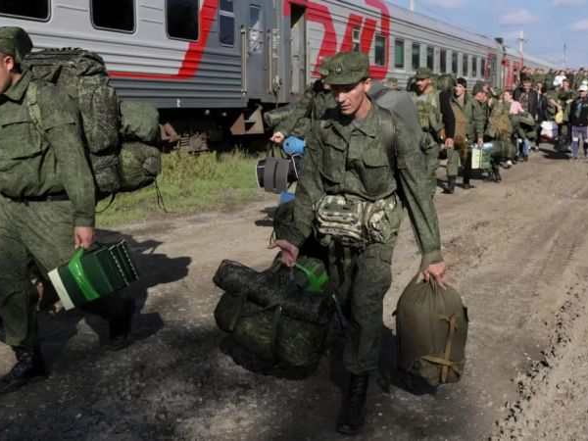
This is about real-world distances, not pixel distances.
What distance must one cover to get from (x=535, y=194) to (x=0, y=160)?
8.53 m

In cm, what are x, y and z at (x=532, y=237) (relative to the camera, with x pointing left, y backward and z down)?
(-264, -735, 19)

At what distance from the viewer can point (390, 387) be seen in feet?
12.3

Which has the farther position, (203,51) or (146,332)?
(203,51)

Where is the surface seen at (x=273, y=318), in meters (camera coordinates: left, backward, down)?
(0.10, -3.41, 0.49)

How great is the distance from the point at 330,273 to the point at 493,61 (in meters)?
26.3

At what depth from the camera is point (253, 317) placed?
11.4 feet

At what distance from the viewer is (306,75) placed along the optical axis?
46.8 feet

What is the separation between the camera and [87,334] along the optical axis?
4.51 m

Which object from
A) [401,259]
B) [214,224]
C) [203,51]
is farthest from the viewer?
[203,51]

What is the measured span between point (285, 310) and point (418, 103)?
5.96m

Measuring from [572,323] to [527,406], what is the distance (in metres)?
1.42

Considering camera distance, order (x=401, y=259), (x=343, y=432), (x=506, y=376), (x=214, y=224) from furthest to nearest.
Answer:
(x=214, y=224) > (x=401, y=259) > (x=506, y=376) > (x=343, y=432)

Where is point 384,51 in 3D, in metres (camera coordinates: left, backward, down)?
(-2.31, -17.14, -4.31)

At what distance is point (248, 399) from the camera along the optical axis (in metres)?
3.61

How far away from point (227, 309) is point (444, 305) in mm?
1138

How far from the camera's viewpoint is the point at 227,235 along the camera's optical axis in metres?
7.38

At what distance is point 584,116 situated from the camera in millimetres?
14108

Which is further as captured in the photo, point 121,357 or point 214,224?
point 214,224

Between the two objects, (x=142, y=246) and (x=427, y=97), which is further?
(x=427, y=97)

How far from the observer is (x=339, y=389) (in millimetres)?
3726

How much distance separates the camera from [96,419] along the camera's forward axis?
3387mm

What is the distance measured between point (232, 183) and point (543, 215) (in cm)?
465
